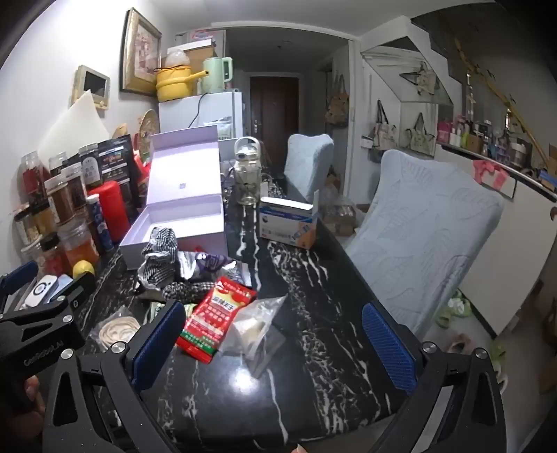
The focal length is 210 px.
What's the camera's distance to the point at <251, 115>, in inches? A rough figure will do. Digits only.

139

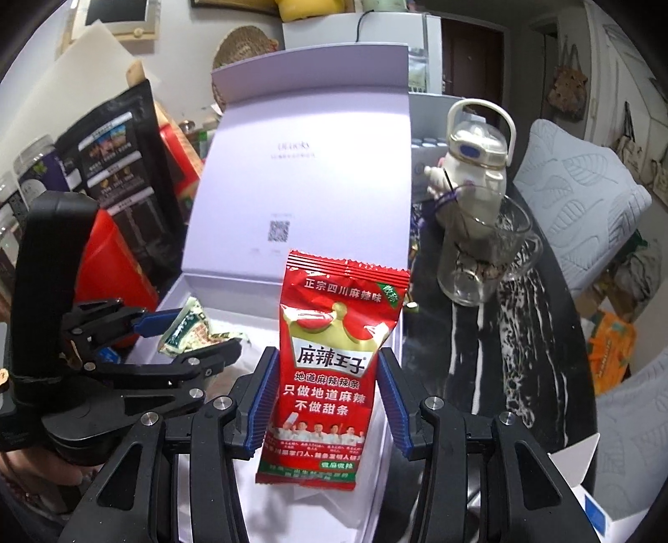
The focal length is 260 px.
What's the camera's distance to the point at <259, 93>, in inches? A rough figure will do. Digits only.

9

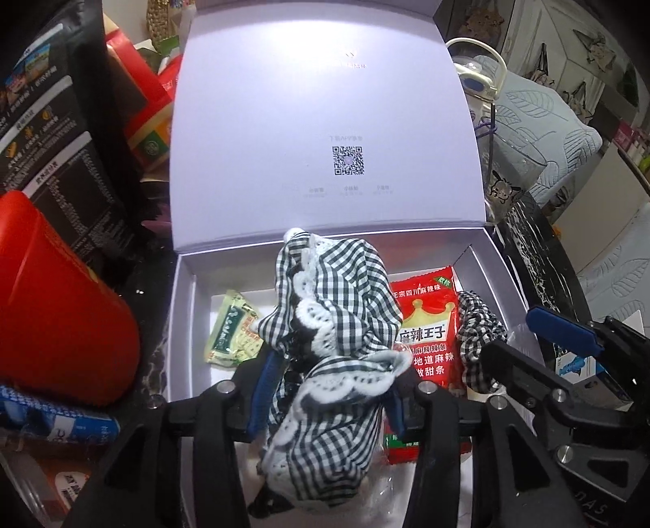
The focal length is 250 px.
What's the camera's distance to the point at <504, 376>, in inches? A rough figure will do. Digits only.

3

